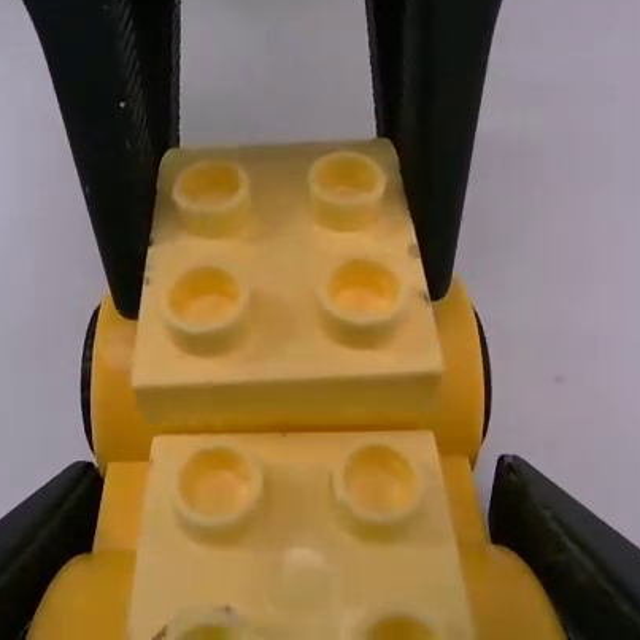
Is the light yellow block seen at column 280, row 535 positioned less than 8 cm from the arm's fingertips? Yes
